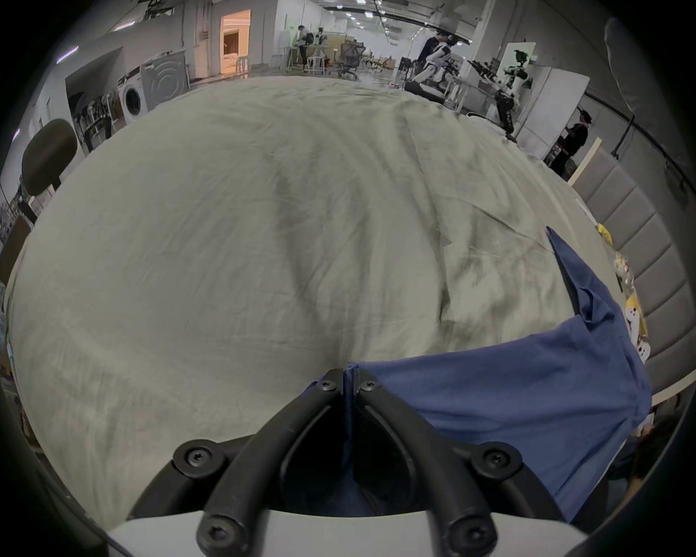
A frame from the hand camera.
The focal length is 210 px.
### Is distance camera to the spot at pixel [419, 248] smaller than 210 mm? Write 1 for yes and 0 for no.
1

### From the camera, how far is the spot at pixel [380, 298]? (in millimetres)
About 112 mm

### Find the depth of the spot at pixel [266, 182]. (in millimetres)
About 152 mm

